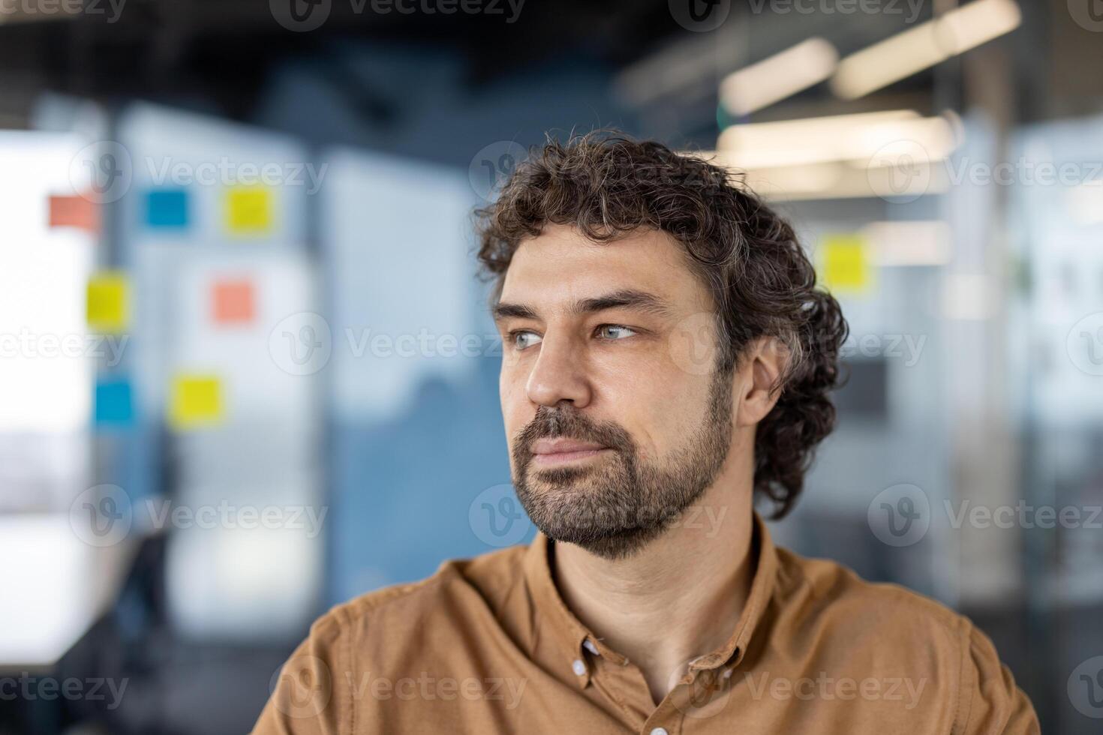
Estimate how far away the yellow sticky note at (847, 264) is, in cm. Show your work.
Edge pixels: (843, 233), (843, 294)
Physical size ≈ 18.6 cm
Size in pixels = 294 − 233 = 61 px
Focal length ≈ 950 px
Depth = focal length × physical size ÷ size in pixels = 950 × 18.6 ÷ 61 = 289.7 cm
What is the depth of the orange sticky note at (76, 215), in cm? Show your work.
Edge pixels: (48, 212), (98, 212)
Physical size ≈ 15.5 cm
Size in pixels = 98 − 48 = 50 px
Depth = focal length × physical size ÷ size in pixels = 950 × 15.5 ÷ 50 = 294.5 cm
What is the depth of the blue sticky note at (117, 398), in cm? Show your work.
Edge pixels: (114, 377), (114, 426)
Physical size ≈ 14.8 cm
Size in pixels = 426 − 377 = 49 px
Depth = focal length × physical size ÷ size in pixels = 950 × 14.8 ÷ 49 = 286.9 cm
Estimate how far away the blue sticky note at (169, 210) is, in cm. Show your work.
Edge pixels: (143, 208), (189, 208)
Physical size ≈ 14.3 cm
Size in pixels = 189 − 143 = 46 px
Depth = focal length × physical size ÷ size in pixels = 950 × 14.3 ÷ 46 = 295.3 cm
